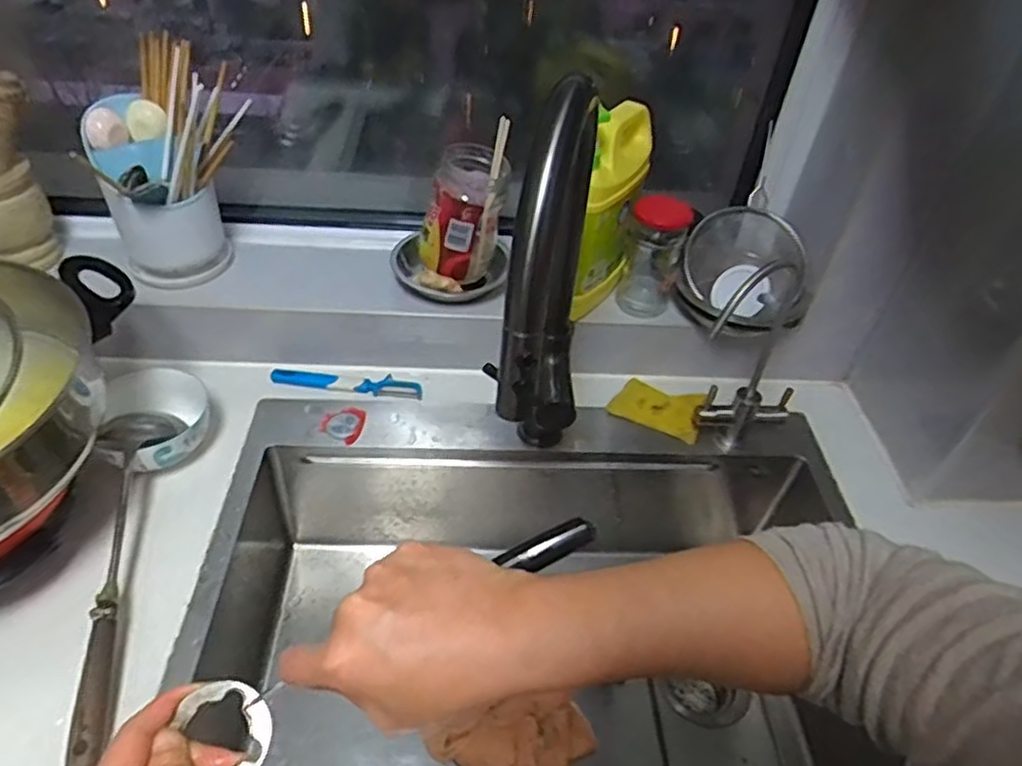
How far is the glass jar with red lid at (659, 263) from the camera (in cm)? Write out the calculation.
Endpoints: (670, 195), (629, 315)
True size ≈ 15.1 cm
Size in pixels = √((670 - 629)² + (315 - 195)²) = 127 px
Focal length ≈ 680 px
Depth = focal length × true size / size in pixels = 680 × 15.1 / 127 = 80.9 cm
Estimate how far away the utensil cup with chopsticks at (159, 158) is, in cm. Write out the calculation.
Endpoints: (162, 30), (162, 288)
True size ≈ 29.5 cm
Size in pixels = 288 - 30 = 258 px
Depth = focal length × true size / size in pixels = 680 × 29.5 / 258 = 77.8 cm
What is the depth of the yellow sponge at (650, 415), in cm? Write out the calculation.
Endpoints: (606, 409), (698, 430)
True size ≈ 11.7 cm
Size in pixels = √((698 - 606)² + (430 - 409)²) = 94 px
Depth = focal length × true size / size in pixels = 680 × 11.7 / 94 = 84.6 cm
